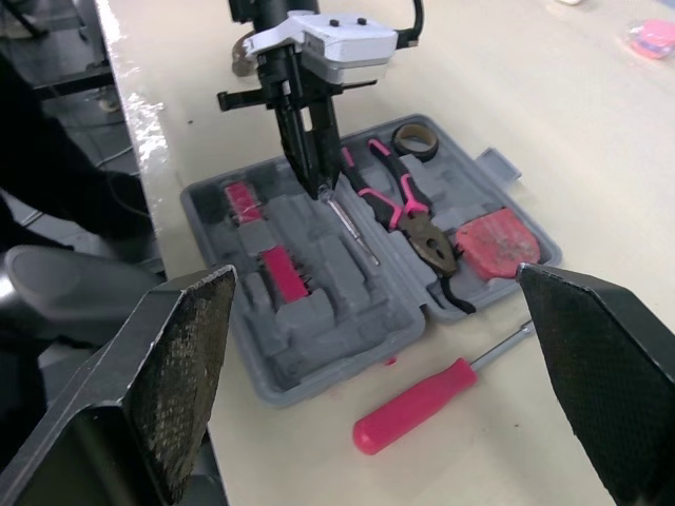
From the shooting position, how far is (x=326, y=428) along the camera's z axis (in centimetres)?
25.8

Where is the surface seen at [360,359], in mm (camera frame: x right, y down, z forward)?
(15, 69, 269)

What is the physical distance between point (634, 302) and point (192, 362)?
7.8 centimetres

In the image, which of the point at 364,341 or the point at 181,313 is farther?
the point at 364,341

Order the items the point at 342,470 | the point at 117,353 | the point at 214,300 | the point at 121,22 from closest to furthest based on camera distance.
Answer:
the point at 117,353, the point at 214,300, the point at 342,470, the point at 121,22

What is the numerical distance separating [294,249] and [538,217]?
0.21 metres

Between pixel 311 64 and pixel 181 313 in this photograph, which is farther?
pixel 311 64

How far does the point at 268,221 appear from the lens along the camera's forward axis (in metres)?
0.33

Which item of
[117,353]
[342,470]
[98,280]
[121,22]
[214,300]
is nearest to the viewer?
[117,353]

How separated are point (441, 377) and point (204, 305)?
221 mm

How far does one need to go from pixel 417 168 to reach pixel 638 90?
32.6 cm

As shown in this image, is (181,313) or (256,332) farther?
(256,332)

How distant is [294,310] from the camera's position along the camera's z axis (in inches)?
11.26

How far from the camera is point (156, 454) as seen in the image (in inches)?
2.37

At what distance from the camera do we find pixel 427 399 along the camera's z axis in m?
0.26

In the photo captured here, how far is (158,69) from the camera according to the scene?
48.3 centimetres

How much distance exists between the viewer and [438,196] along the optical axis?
0.35 m

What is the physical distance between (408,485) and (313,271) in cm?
15.3

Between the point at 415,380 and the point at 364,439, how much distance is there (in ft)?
0.18

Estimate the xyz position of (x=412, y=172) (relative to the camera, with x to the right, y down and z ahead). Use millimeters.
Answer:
(66, -71, 361)

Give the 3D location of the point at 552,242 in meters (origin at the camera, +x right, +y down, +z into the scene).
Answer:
(0.168, -0.009, 0.320)

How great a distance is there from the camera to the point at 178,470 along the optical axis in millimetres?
67

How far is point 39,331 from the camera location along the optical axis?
1.254ft
